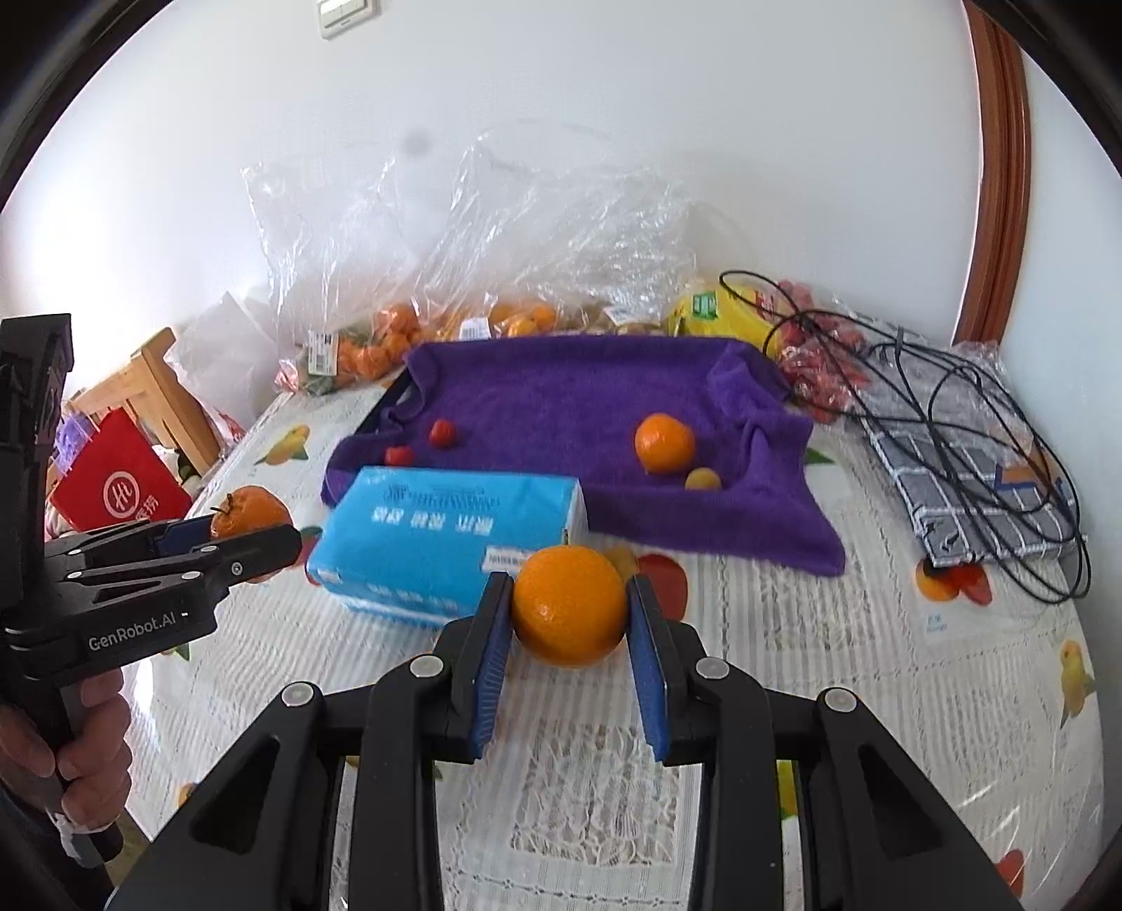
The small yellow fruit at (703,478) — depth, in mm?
The depth is 279 mm.
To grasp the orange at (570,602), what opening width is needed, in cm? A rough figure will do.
The orange at (570,602): about 3 cm.
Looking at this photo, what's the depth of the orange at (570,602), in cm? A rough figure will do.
Its depth is about 10 cm.
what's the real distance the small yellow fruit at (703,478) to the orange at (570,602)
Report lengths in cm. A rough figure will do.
approx 20 cm
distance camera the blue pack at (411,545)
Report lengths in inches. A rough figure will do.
Close to 9 in.
